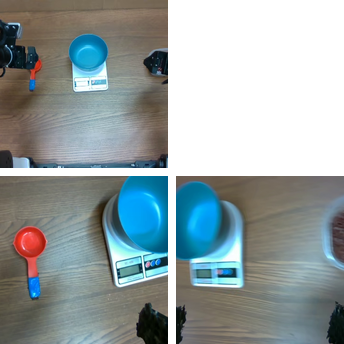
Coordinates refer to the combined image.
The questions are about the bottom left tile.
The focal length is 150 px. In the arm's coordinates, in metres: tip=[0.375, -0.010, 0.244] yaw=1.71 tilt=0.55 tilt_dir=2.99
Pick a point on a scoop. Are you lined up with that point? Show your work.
Scoop: pixel (30, 246)
Going straight down, the gripper lands at: (49, 282)
Error right in the picture ≈ -0.043 m
Error up in the picture ≈ 0.078 m
Picture right, in the arm's axes = (cos(yaw), sin(yaw)) = (cos(1.71), sin(1.71)) = (-0.139, 0.990)
Picture up, in the arm's axes = (-sin(yaw), cos(yaw)) = (-0.990, -0.139)
Move = error right × picture right + error up × picture up = -0.043 × (-0.139, 0.990) + 0.078 × (-0.990, -0.139) = (-0.071, -0.053) m
Goal = tip + move = (0.375, -0.010) + (-0.071, -0.053) = (0.304, -0.063) m
Distance to move = √((-0.071)² + (-0.053)²) = 0.089 m
Lined up (within 0.02 m)? 0.089 ≥ 0.02, so no
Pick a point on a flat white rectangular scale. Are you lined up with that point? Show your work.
Flat white rectangular scale: pixel (139, 264)
Going straight down, the gripper lands at: (49, 282)
Error right in the picture ≈ 0.210 m
Error up in the picture ≈ 0.042 m
Picture right, in the arm's axes = (cos(yaw), sin(yaw)) = (cos(1.71), sin(1.71)) = (-0.139, 0.990)
Picture up, in the arm's axes = (-sin(yaw), cos(yaw)) = (-0.990, -0.139)
Move = error right × picture right + error up × picture up = 0.210 × (-0.139, 0.990) + 0.042 × (-0.990, -0.139) = (-0.071, 0.202) m
Goal = tip + move = (0.375, -0.010) + (-0.071, 0.202) = (0.304, 0.192) m
Distance to move = √((-0.071)² + 0.202²) = 0.214 m
Lined up (within 0.02 m)? 0.214 ≥ 0.02, so no
